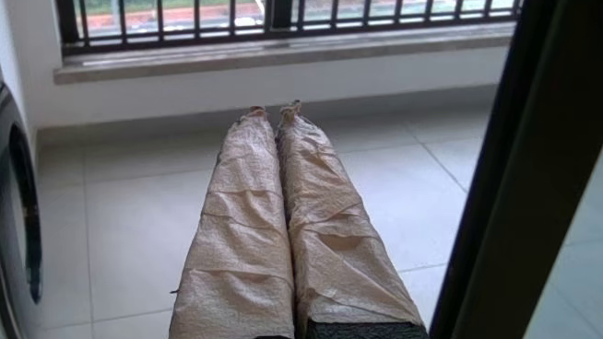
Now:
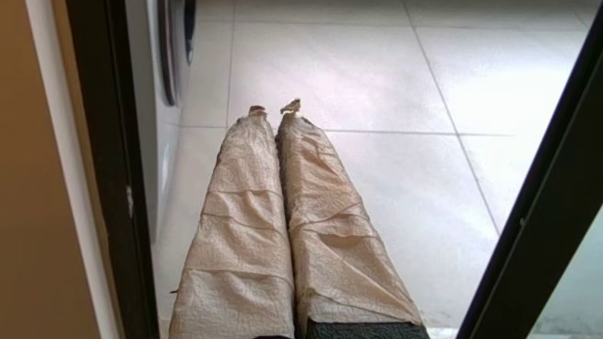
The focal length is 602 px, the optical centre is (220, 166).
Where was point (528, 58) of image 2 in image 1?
[372, 182]
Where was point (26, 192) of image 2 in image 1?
out of view
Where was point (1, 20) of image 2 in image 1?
out of view
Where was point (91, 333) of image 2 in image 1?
out of view
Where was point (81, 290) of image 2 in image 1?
out of view
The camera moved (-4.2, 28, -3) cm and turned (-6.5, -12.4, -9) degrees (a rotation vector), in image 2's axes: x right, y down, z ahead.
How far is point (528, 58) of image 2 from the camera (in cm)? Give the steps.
In image 1: (372, 182)
Lens distortion: small
Corrected for the turn = (372, 182) rotated by (6.5, 12.4, 9) degrees = (522, 149)
Parallax in y = 149 − 58 = 91 px
Pixels from centre = 149 − 166 = -17 px
Depth = (focal length × move down − pixels from centre × move ahead) ÷ parallax = (602 × 28 − (-17) × (-3)) ÷ 91 = (16856 − 51) ÷ 91 = 16805 ÷ 91 = 184.7 cm
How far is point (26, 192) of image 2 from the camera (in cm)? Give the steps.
In image 1: out of view, so can't triangulate
Depth by eye ≈ 57.9 cm
